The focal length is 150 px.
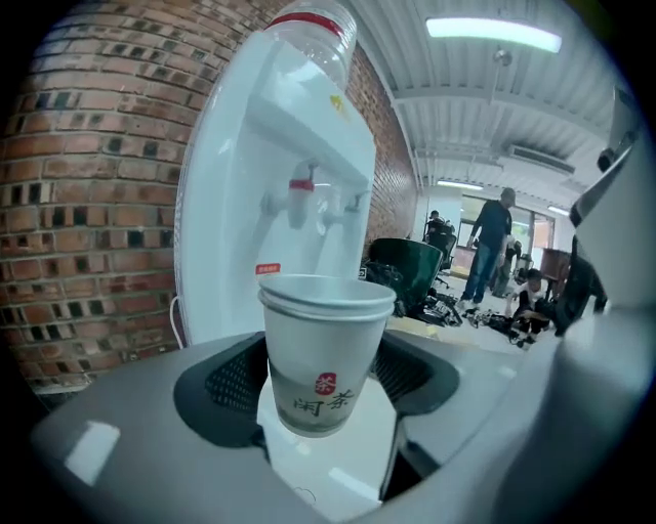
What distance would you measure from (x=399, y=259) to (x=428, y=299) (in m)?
0.68

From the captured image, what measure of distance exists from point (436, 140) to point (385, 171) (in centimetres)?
209.7

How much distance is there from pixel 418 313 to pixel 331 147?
1.08 meters

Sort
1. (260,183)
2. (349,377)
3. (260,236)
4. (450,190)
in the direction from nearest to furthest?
1. (349,377)
2. (260,183)
3. (260,236)
4. (450,190)

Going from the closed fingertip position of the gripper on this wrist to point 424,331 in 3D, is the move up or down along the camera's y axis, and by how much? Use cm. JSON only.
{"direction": "down", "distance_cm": 30.3}

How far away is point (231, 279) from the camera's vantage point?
0.442ft

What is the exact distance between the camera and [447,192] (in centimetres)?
343.7

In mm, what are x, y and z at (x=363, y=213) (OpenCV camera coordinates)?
(68, -89, 275)

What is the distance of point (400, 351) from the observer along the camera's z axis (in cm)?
6.0

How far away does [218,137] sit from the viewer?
79mm

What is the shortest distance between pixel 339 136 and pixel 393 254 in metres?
1.27

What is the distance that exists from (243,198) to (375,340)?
0.470 ft

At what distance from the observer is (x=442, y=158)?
7.628 feet

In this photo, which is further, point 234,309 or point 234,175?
point 234,309

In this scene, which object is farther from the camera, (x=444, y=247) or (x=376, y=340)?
(x=444, y=247)

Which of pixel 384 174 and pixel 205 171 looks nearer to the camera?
pixel 205 171

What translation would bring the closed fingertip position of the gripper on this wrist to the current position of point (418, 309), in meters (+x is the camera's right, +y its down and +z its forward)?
(0.637, 0.287, 0.859)

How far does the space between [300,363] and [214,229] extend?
10.6 centimetres

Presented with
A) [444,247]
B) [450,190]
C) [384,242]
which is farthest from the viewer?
[450,190]

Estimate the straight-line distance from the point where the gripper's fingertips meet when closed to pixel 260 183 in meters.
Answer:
0.15

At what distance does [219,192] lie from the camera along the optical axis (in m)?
0.09

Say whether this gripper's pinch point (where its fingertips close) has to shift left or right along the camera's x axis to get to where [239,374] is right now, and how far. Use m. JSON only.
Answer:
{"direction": "left", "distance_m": 0.047}

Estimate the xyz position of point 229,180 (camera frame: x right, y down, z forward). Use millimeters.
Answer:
(-75, -62, 100)

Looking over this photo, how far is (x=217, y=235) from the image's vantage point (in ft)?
0.33

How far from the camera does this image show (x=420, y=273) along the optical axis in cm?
126.2

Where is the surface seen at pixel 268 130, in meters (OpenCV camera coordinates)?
(-0.051, -0.114, 0.106)

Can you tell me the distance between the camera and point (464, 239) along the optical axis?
3487 mm
